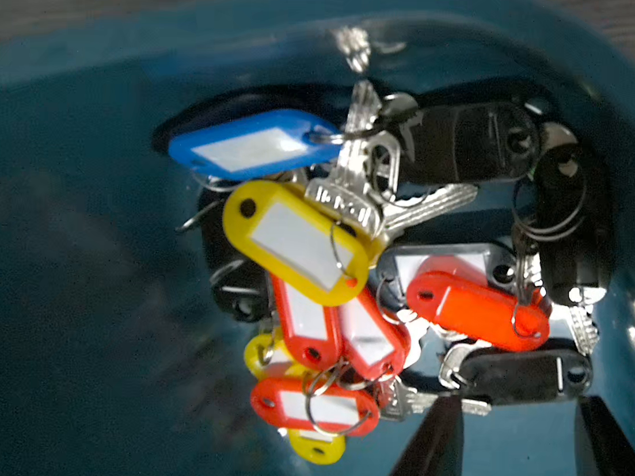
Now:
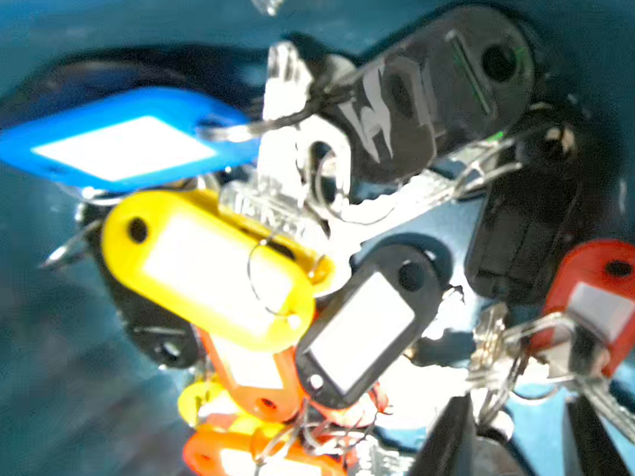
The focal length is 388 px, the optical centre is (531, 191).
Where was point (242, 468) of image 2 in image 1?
[295, 406]
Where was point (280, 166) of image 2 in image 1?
[366, 166]
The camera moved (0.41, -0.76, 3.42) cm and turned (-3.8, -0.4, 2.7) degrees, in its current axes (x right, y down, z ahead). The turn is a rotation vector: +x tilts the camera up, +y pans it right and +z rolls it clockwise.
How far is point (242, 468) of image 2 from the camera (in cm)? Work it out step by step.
Match in image 1: (295, 406)
Lens distortion: small, but non-square pixels can throw off triangulation
Estimated depth ≈ 11.6 cm
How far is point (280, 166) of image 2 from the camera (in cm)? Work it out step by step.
Match in image 1: (366, 166)
Lens distortion: small
Corrected for the turn = (366, 166) rotated by (3.8, 0.4, -2.7) degrees = (367, 148)
Disparity in x = 367 − 280 = 87 px
Pixels from centre = 367 − 531 = -164 px
Depth = (focal length × move right − pixels from centre × move ahead) ÷ disparity = (388 × 0.41 − (-164) × 3.42) ÷ 87 = (159.08 − (-560.88)) ÷ 87 = 719.96 ÷ 87 = 8.3 cm
